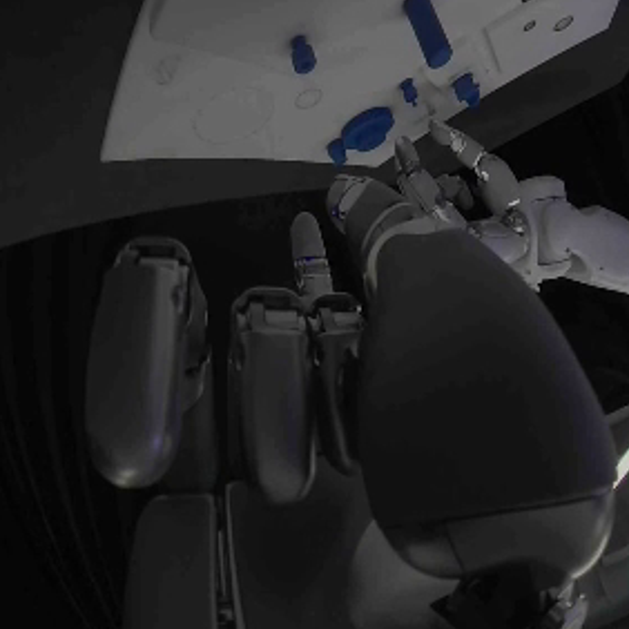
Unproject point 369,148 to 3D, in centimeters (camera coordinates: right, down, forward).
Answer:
(5.8, -14.9, 31.1)

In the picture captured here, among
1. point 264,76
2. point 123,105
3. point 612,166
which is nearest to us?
point 123,105

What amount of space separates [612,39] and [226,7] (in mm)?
495

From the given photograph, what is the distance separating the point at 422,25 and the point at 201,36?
0.386 feet

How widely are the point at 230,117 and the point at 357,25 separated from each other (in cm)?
11.0

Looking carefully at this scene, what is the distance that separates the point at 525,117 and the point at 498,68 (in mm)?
347

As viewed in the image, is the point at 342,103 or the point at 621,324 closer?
the point at 342,103

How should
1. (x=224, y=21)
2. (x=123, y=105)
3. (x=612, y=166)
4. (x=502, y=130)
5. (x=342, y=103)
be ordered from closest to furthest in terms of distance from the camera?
(x=224, y=21) → (x=123, y=105) → (x=342, y=103) → (x=502, y=130) → (x=612, y=166)

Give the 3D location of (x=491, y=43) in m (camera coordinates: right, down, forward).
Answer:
(0.157, -0.201, 0.196)

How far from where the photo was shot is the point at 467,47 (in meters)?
0.20

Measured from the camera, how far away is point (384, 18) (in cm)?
14.0

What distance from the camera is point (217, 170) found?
282mm

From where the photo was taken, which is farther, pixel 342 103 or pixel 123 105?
pixel 342 103

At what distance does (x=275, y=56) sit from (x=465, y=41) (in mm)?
172

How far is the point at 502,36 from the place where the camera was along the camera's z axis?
0.609ft

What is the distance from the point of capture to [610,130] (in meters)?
0.74

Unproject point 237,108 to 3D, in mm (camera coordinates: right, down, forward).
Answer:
(-61, -118, 199)

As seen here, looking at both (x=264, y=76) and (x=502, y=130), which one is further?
(x=502, y=130)

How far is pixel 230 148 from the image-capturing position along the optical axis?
0.25 m

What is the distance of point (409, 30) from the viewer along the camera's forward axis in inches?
6.11

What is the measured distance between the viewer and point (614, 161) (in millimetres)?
746

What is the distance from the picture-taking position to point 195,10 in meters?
0.10

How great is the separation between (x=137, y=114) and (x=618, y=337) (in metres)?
1.60
